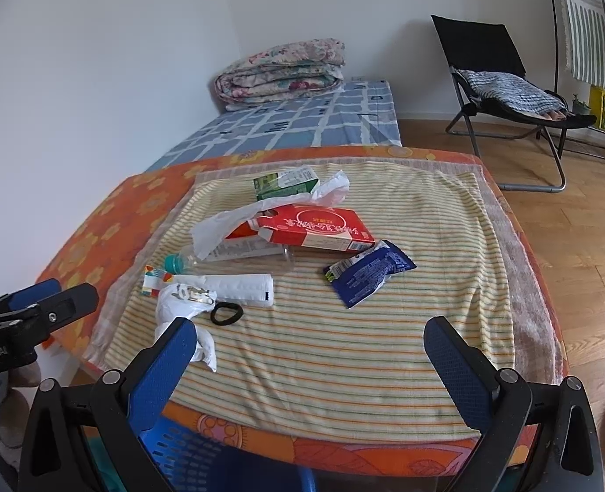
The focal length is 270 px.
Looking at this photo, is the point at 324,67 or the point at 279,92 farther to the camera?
the point at 279,92

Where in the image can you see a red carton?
(316,227)

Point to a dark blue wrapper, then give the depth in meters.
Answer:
(369,274), 0.306 meters

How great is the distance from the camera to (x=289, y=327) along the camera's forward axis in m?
0.290

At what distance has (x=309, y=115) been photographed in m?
0.998

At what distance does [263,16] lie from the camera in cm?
134.3

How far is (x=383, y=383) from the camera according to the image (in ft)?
0.749

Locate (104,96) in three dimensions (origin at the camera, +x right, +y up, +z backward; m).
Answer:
(-0.765, 0.565, -0.710)

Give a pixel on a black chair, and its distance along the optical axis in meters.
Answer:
(480, 48), 0.964 meters

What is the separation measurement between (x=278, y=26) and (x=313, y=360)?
1.964m

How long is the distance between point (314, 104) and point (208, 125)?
0.596 meters

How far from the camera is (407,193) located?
42.6 cm

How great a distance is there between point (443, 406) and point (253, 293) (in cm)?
24.2

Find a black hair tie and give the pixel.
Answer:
(227, 313)

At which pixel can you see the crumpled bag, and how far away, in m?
(184, 304), 0.272 m

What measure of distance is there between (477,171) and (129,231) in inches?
31.03

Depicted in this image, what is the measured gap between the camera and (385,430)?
0.195 meters

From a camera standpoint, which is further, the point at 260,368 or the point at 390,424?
the point at 260,368

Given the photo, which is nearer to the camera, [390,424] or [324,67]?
[390,424]

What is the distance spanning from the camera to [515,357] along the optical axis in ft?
0.662

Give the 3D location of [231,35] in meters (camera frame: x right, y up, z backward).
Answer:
(-0.503, 1.450, -1.410)

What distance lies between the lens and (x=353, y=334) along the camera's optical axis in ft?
0.891
